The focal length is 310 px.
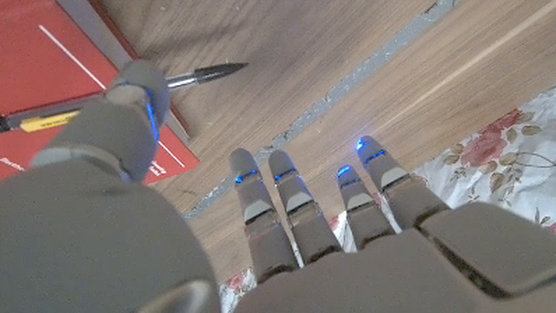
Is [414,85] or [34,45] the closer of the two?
[34,45]

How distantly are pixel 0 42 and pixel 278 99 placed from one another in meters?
0.179

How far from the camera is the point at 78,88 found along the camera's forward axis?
19.4cm

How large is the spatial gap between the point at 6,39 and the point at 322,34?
180 millimetres

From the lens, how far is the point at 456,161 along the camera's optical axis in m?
0.440

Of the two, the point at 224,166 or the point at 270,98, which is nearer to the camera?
the point at 270,98

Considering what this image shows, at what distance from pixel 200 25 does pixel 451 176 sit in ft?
1.280

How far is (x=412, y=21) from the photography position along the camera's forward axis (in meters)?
0.251

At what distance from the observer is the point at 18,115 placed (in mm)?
196

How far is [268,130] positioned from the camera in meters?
0.324

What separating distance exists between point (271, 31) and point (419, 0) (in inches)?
4.57

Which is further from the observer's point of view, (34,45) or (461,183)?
(461,183)

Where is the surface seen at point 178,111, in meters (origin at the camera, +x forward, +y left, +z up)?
(0.276, 0.080, 0.033)

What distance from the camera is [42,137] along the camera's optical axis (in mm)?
219

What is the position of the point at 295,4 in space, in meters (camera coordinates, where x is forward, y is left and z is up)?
(0.221, -0.014, 0.094)

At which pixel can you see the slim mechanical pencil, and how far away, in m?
[50, 112], 0.195 m

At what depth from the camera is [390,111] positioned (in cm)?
34.3

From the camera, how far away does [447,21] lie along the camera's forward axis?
0.846 ft
